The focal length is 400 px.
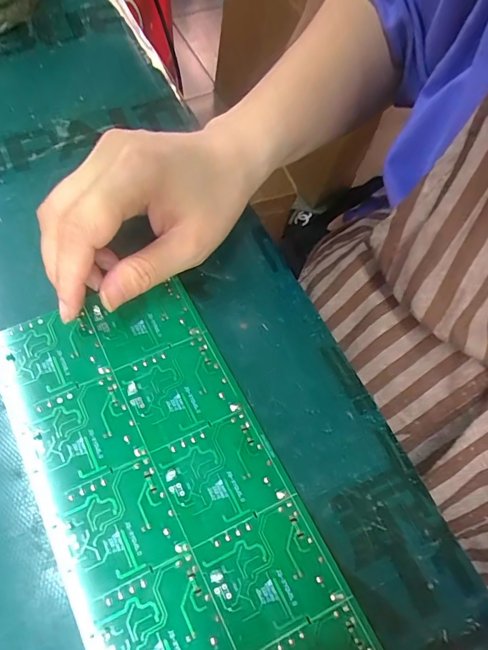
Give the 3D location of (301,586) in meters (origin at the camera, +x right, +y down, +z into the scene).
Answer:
(0.023, 0.112, 0.166)

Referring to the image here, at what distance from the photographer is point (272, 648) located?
153 millimetres

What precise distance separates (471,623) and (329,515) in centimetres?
7.1

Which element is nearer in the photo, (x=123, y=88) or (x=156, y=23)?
(x=123, y=88)

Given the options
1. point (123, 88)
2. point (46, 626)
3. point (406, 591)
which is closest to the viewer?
point (46, 626)

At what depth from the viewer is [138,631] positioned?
0.479 ft

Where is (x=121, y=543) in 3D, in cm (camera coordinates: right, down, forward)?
(-5.4, 9.6, 16.0)

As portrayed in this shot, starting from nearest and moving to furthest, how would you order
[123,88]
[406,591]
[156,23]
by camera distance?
[406,591]
[123,88]
[156,23]

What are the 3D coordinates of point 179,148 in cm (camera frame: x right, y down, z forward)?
(-3.5, -8.5, 20.7)

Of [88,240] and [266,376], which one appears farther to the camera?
[266,376]

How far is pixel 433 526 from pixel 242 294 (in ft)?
0.494

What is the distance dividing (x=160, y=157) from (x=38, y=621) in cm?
21.2

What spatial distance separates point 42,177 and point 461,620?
331 mm

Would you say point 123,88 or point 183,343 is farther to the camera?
point 123,88

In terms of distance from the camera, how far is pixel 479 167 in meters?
0.201

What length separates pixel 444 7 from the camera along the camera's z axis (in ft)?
0.868

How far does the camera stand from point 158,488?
0.571 ft

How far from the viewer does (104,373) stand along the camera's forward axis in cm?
19.6

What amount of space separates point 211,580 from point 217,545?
0.014 m

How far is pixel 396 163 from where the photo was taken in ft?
0.898

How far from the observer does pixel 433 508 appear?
7.94 inches

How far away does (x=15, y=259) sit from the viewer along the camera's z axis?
0.747 feet

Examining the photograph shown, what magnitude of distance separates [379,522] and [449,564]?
3.4 cm
